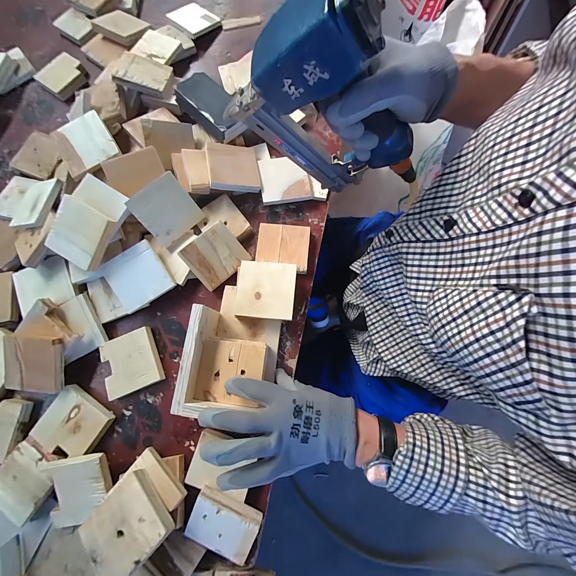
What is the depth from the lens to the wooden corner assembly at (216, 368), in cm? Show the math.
Edge pixels: (218, 311), (195, 418)
Real span across the view ≈ 15.9 cm
Apparent span = √((218 − 195)² + (418 − 311)²) = 109 px
Focal length ≈ 270 px
Depth = focal length × real span ÷ apparent span = 270 × 15.9 ÷ 109 = 39.4 cm
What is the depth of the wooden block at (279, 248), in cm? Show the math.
Edge pixels: (256, 245), (309, 250)
Real span across the view ≈ 9.3 cm
Apparent span = √((309 − 256)² + (250 − 245)²) = 53 px
Depth = focal length × real span ÷ apparent span = 270 × 9.3 ÷ 53 = 47.4 cm
